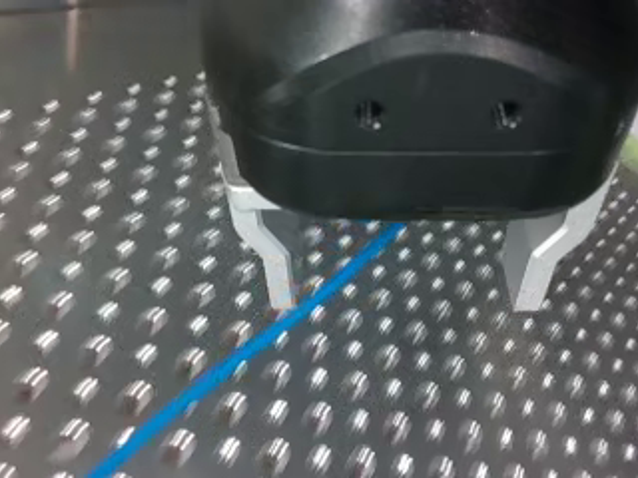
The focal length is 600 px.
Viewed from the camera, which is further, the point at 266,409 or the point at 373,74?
the point at 266,409

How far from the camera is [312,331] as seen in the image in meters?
0.220

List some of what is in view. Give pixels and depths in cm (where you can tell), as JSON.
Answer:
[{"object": "blue cable", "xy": [262, 337]}, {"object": "perforated table", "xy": [52, 299], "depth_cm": 19.7}]

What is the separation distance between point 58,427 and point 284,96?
0.421 feet

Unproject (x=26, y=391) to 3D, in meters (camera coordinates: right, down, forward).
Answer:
(-0.081, 0.042, 0.173)

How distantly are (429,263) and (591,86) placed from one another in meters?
0.192

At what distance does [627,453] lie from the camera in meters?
0.228

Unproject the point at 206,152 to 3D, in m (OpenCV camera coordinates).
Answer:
(-0.050, -0.038, 0.274)

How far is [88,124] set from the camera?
262 millimetres

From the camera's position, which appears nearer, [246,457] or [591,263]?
[246,457]

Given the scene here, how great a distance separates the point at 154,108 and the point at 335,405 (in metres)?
0.162

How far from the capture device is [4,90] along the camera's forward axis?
0.852 ft

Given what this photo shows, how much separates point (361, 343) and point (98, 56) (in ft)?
0.618

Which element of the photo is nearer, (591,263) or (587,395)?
(587,395)

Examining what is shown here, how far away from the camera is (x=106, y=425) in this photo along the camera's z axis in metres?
0.173

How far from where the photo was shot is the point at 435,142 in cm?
8.7

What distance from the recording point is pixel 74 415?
0.173 metres

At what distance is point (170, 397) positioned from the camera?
18.5cm
